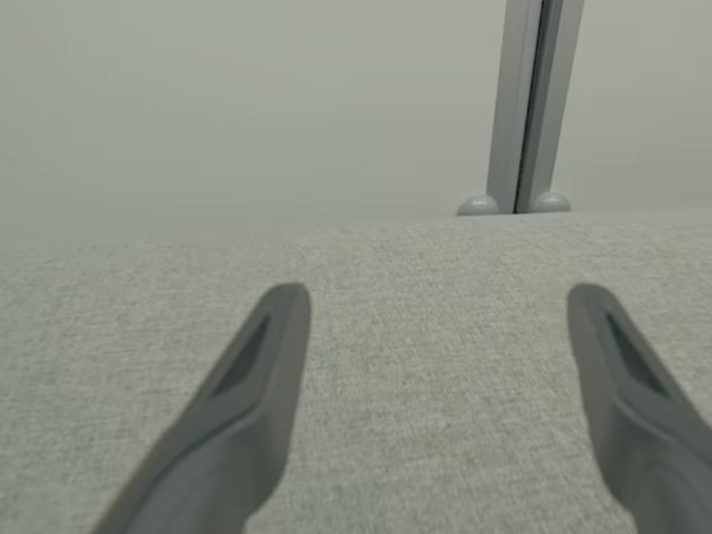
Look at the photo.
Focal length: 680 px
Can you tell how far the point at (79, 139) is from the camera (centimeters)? 55.4
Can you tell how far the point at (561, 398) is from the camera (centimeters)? 18.2
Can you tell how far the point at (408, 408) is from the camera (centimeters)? 18.3
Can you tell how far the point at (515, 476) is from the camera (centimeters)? 15.9
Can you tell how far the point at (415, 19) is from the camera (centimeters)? 52.5
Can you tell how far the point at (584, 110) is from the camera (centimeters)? 58.0
